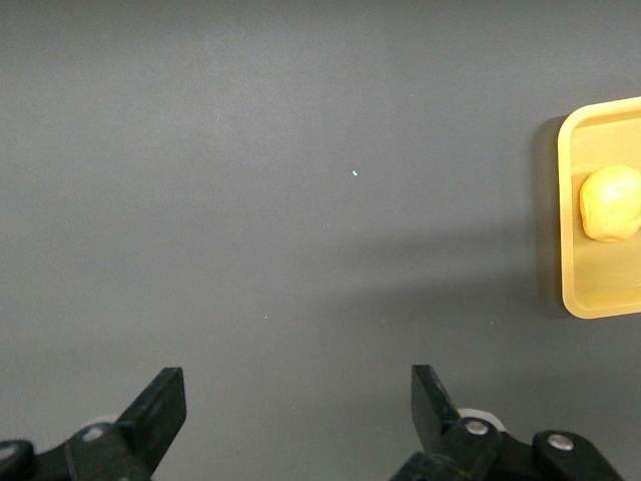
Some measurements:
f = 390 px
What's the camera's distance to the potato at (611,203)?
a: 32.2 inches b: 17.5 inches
b

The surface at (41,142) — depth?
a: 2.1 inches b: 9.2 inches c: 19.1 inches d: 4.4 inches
c

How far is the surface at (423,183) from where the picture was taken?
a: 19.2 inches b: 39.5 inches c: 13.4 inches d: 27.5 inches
a

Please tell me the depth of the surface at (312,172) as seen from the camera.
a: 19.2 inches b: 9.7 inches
a

